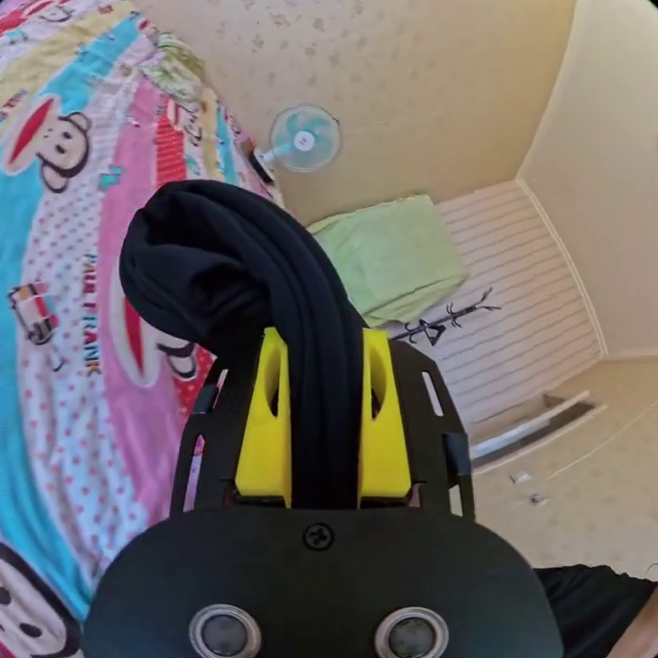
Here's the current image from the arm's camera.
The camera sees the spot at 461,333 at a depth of 1906 mm.
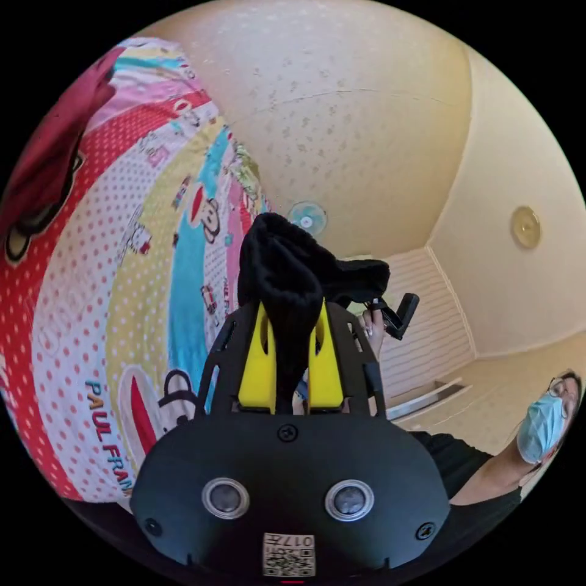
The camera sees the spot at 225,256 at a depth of 522 mm.
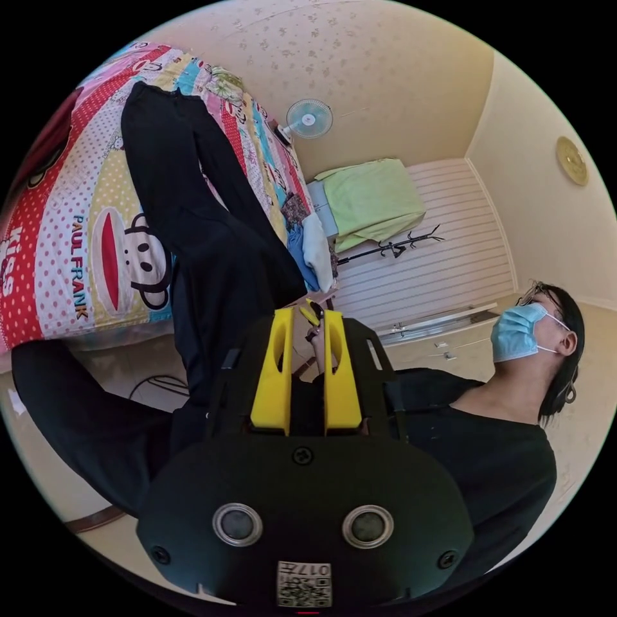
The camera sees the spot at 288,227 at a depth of 739 mm.
